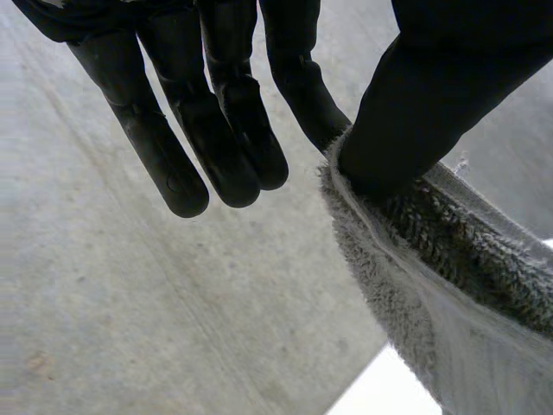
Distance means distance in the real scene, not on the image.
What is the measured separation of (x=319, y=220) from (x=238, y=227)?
203 mm

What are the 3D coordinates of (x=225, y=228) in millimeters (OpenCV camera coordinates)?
(-110, 39, 728)

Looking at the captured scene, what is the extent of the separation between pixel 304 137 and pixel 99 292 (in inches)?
22.94

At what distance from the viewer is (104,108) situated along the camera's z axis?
712mm

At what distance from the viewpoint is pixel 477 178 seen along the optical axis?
107.7 cm

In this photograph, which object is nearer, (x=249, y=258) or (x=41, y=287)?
(x=41, y=287)

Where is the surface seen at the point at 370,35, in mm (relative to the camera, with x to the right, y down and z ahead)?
(303, -573, 1101)

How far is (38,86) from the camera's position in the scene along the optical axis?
26.65 inches

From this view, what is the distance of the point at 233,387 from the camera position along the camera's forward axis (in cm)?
63.9

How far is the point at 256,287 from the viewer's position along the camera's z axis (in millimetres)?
713

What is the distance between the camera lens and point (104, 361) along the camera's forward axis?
1.892 ft

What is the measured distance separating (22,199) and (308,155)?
61.0cm

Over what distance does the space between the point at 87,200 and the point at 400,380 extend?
0.68 m

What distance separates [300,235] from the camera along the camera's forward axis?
788 millimetres

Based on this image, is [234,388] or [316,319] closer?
[234,388]

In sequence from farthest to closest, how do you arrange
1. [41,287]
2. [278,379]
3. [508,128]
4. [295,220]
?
[508,128], [295,220], [278,379], [41,287]

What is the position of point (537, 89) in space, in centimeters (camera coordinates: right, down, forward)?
(105.5, -49.2, 136.6)

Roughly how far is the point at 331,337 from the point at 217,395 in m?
0.27

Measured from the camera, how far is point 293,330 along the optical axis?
714 mm

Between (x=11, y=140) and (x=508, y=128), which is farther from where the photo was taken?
(x=508, y=128)

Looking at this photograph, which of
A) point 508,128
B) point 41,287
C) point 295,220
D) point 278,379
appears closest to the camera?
point 41,287

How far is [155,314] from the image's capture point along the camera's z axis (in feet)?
2.06

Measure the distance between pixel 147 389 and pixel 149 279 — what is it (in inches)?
7.48
